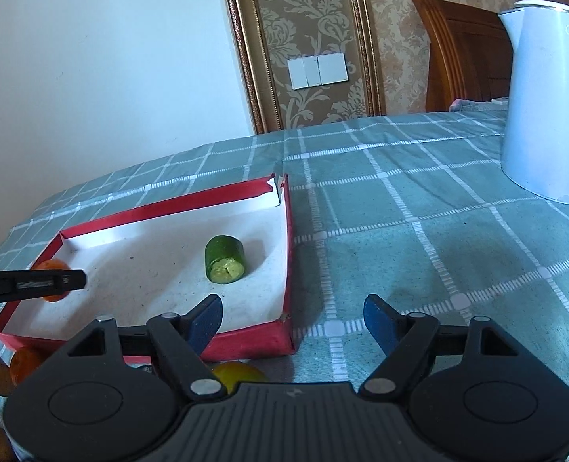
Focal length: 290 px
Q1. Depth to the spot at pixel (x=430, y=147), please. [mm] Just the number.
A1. 393

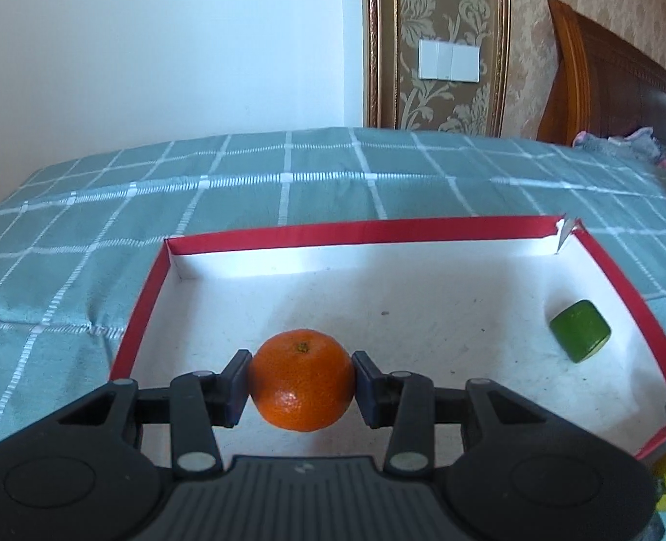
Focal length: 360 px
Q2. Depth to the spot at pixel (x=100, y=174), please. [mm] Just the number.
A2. 409

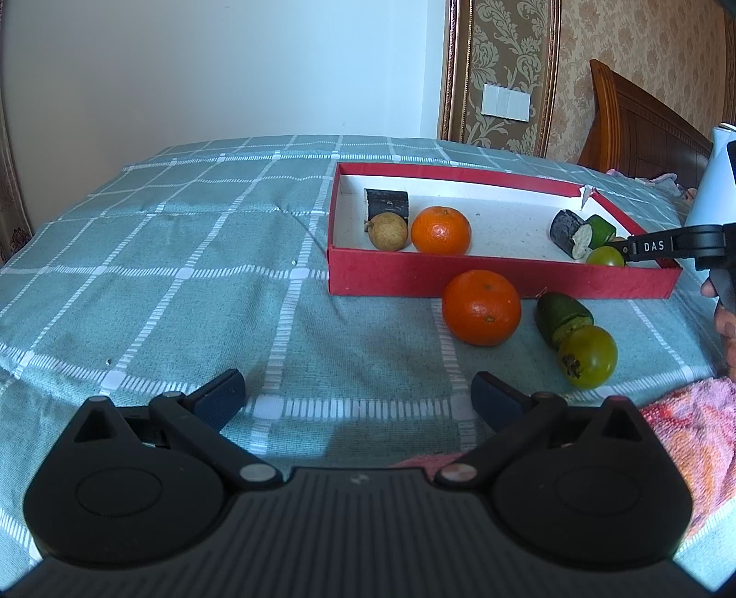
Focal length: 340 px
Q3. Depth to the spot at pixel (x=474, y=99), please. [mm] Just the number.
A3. 762

